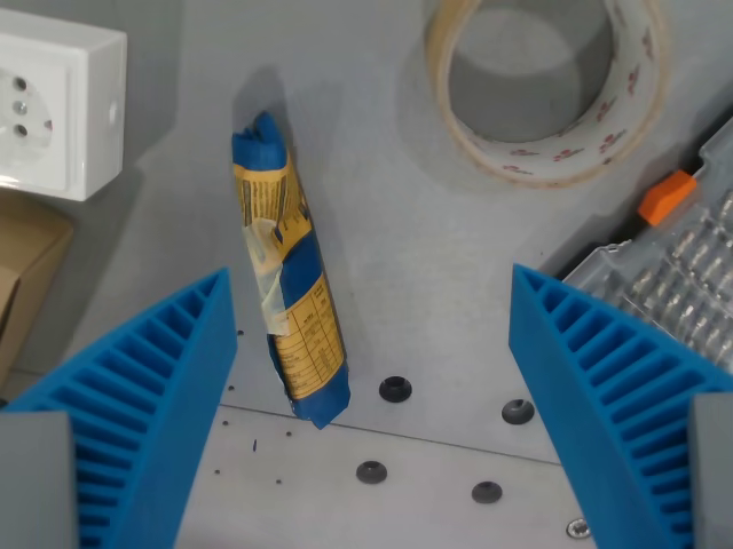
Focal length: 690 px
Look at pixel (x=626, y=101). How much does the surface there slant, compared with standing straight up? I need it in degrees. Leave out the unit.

1

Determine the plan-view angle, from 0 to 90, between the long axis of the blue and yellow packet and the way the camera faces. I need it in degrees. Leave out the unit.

11

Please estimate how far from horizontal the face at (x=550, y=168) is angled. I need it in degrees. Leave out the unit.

88

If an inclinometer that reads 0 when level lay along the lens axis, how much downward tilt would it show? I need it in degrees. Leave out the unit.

64

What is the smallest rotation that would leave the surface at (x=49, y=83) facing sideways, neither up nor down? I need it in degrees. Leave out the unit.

78

